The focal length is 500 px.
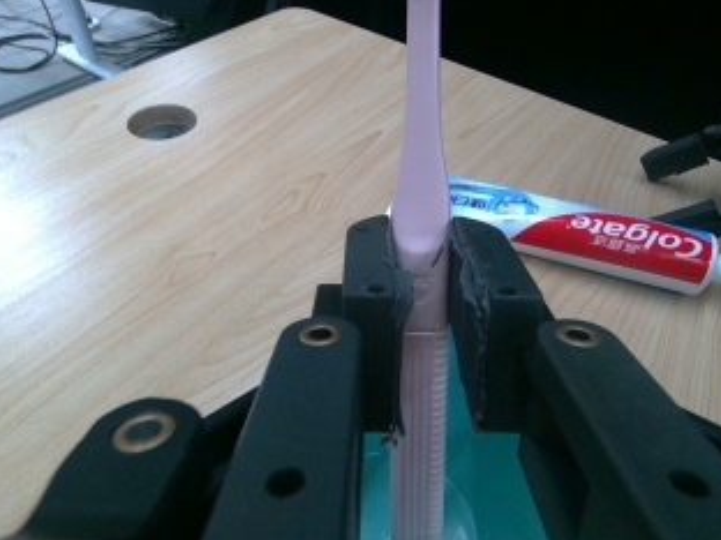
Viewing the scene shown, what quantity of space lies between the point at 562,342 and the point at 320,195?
27.5 centimetres

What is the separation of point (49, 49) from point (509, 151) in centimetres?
191.7

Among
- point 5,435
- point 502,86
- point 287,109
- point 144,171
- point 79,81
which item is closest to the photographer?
point 5,435

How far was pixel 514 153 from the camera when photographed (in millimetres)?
384

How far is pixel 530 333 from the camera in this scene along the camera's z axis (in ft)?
0.258

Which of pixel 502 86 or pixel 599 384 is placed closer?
pixel 599 384

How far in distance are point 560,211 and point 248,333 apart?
0.627ft

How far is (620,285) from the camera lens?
295 mm

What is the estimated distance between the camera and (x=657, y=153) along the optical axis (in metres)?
0.360

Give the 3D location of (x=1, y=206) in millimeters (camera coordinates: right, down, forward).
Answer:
(-214, -38, 309)

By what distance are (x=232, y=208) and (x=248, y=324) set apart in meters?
0.092

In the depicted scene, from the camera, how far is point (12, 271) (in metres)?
0.276

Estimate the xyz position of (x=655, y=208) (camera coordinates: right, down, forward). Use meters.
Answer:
(0.213, -0.044, 0.348)

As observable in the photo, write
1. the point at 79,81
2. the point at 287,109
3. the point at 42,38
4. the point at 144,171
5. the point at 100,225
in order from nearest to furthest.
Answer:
the point at 100,225 < the point at 144,171 < the point at 287,109 < the point at 79,81 < the point at 42,38

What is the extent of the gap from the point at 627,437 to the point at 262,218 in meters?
0.281

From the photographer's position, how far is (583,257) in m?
0.286

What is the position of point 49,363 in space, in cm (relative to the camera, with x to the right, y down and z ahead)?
(-14.3, 4.3, 23.9)

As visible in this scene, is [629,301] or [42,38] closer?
[629,301]

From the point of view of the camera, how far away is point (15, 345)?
0.245 m

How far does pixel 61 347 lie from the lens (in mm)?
245

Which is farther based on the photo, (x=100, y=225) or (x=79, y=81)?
(x=79, y=81)

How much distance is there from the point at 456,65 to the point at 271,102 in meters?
0.190

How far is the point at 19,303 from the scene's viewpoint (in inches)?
10.28
